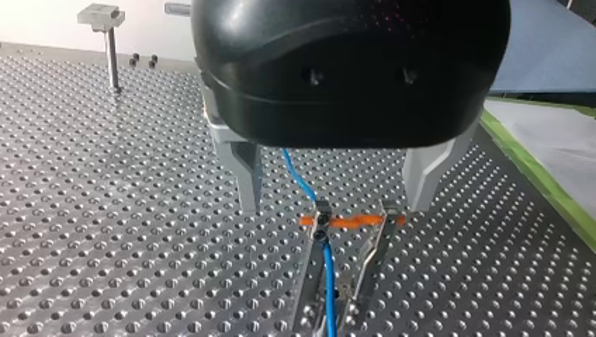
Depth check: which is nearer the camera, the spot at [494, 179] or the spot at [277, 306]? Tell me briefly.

Closer: the spot at [277, 306]

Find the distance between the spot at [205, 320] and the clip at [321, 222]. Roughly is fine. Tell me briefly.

Straight line: 19cm.

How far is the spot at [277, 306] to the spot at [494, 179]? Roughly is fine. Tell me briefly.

About 35cm, straight-line.

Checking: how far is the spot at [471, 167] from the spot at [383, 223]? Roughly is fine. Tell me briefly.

roughly 45cm

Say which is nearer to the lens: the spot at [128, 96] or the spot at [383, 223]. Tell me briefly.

The spot at [383, 223], it seems.

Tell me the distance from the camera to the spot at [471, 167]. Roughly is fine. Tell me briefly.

Somewhere near 56cm.

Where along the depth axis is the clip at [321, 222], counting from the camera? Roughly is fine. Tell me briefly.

15cm.

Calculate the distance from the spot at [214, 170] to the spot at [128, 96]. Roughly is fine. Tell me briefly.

Around 22cm.

